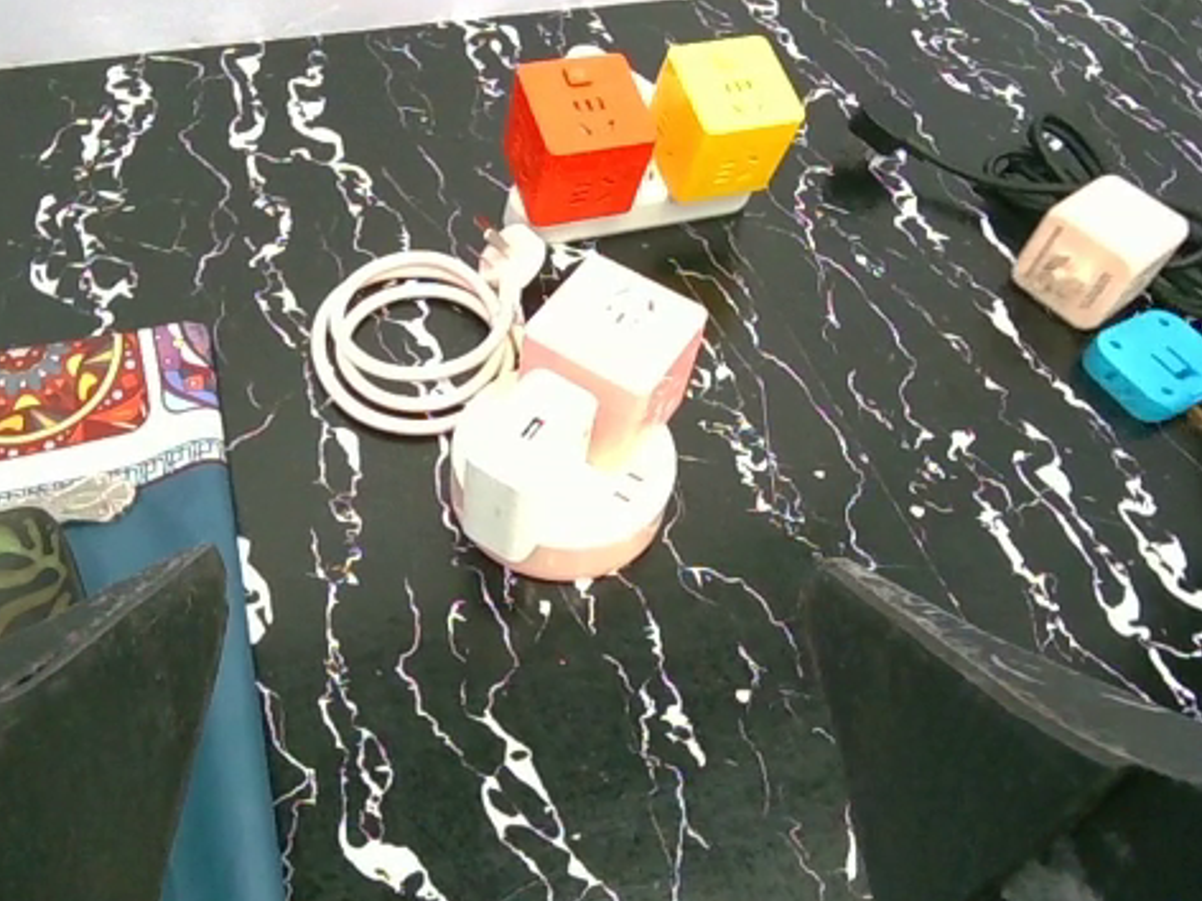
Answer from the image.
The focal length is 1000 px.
### How far should the jaws open to grab the blue adapter?
5.7 cm

### Which has more distance from the camera: the blue adapter or the black plug?
the black plug

### Tell me the distance from the viewpoint to the beige charger.
53.0 cm

